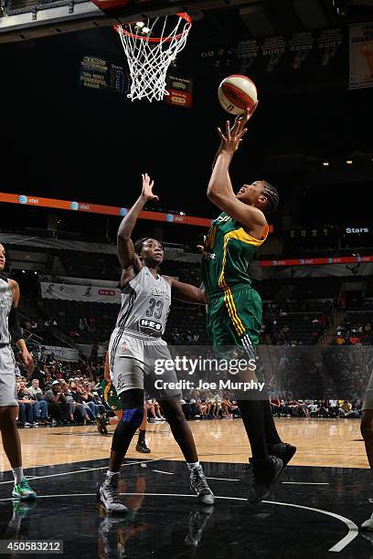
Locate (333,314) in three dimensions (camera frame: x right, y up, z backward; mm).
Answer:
(7138, -1712, -30953)

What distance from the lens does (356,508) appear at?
4391mm

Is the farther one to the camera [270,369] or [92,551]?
[270,369]

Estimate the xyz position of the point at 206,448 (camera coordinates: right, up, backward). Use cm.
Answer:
(29, -251, -942)

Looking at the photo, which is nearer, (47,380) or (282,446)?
(282,446)

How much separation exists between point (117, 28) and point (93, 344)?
17.1m

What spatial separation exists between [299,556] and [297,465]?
429 centimetres

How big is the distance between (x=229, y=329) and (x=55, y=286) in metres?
24.5

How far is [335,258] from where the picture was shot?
33.0m

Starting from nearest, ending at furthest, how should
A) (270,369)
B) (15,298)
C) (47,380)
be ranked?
(15,298) < (47,380) < (270,369)

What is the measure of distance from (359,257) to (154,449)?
2526 centimetres

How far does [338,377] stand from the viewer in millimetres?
23391

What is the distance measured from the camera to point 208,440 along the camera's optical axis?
1102 centimetres

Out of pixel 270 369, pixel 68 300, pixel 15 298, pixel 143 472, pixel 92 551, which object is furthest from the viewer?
pixel 68 300

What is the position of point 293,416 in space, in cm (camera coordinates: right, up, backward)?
(384, -491, -2272)

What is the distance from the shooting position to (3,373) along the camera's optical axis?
477cm

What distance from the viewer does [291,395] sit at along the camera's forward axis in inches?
905

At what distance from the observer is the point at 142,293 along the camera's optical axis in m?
4.79

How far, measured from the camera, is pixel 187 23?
11312 mm

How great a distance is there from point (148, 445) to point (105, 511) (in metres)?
6.05

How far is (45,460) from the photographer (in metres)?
7.45

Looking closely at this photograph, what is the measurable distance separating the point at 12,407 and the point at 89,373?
16931 mm

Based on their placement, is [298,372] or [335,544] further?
[298,372]
